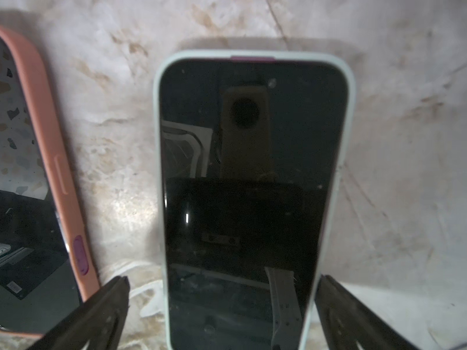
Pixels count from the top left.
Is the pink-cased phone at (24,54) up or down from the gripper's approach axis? up
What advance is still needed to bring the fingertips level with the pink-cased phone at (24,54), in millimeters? 22 millimeters
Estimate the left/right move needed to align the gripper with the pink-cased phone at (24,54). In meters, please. 0.076 meters left
